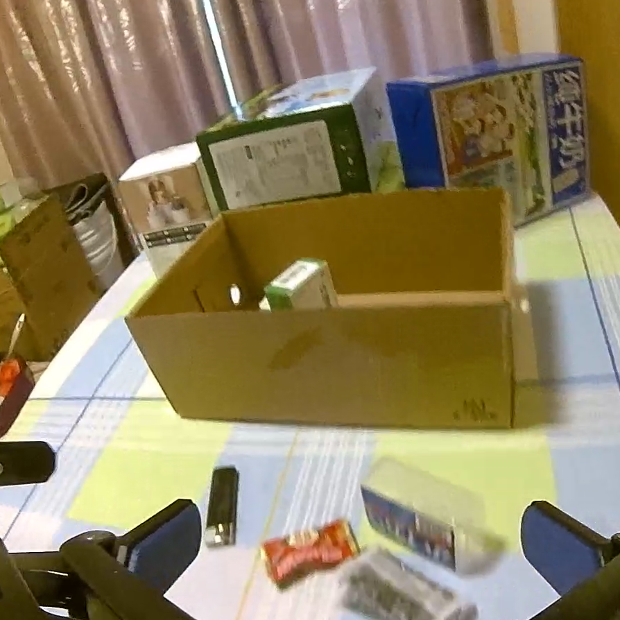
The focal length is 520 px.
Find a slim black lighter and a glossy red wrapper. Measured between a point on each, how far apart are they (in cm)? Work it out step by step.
Slim black lighter: at (222, 505), depth ≈ 41.7 cm
Glossy red wrapper: at (310, 550), depth ≈ 36.0 cm
Gap across the image ≈ 8.2 cm
Depth gap = 41.7 - 36.0 = 5.7 cm
Straight-line distance = sqrt(gap across the image^2 + depth gap^2) = sqrt(8.2^2 + 5.7^2) = 10.0 cm
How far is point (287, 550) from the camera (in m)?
0.363
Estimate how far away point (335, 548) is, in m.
0.364
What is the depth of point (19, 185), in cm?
130.4
